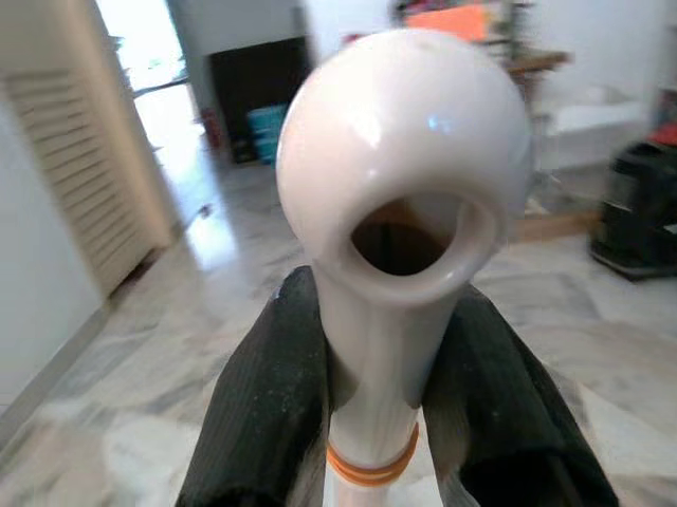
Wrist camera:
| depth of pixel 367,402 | 0.079 metres |
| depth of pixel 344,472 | 0.104 metres |
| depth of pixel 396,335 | 0.063 metres |
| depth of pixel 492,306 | 0.075 metres |
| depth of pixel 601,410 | 0.957 metres |
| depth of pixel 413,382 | 0.074 metres |
